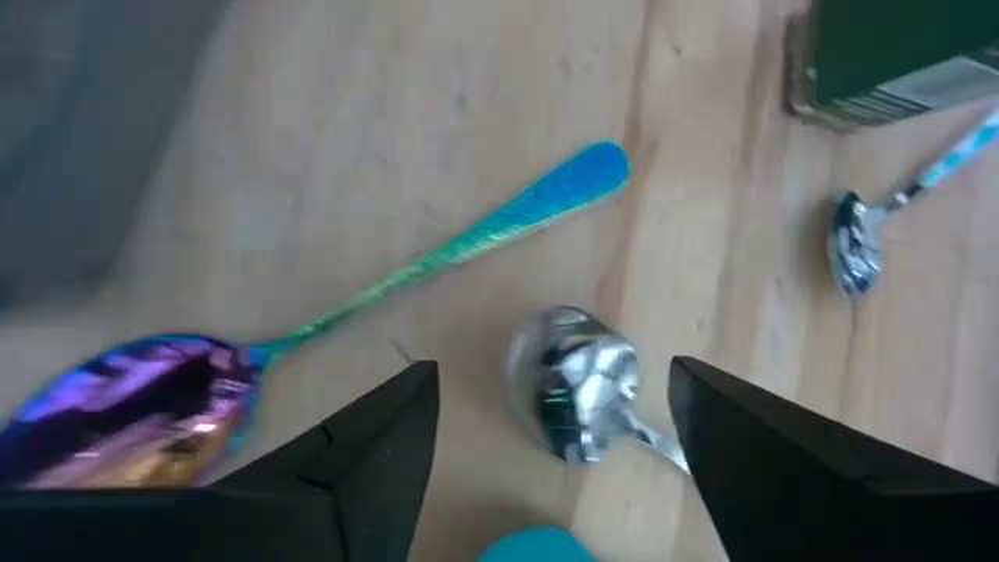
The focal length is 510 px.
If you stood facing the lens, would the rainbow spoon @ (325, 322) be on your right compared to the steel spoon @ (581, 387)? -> yes
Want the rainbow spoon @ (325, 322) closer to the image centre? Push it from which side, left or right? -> left
